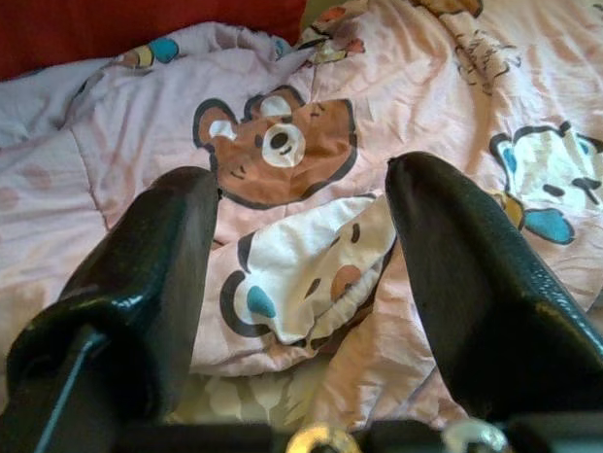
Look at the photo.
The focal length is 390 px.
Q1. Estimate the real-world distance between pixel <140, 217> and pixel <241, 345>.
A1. 24 cm.

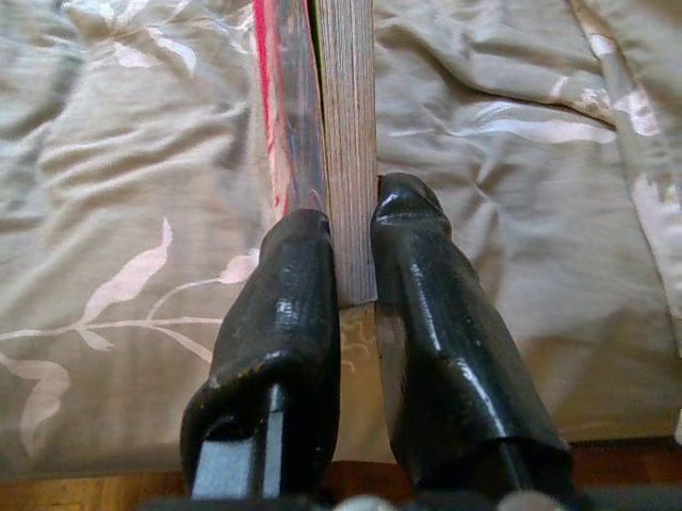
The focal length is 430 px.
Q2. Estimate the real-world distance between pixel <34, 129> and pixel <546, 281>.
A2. 34 cm.

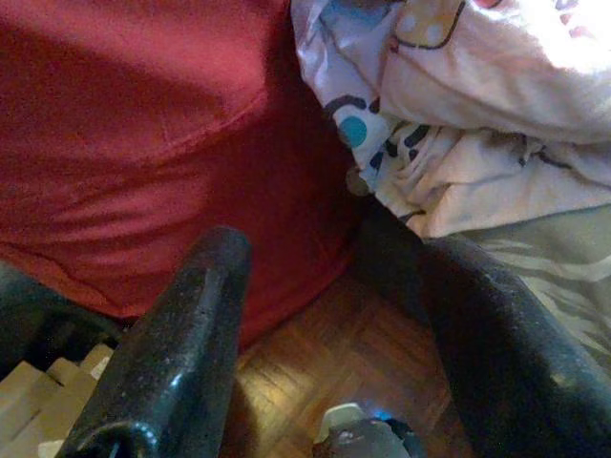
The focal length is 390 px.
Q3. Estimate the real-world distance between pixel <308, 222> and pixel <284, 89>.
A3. 23 cm.

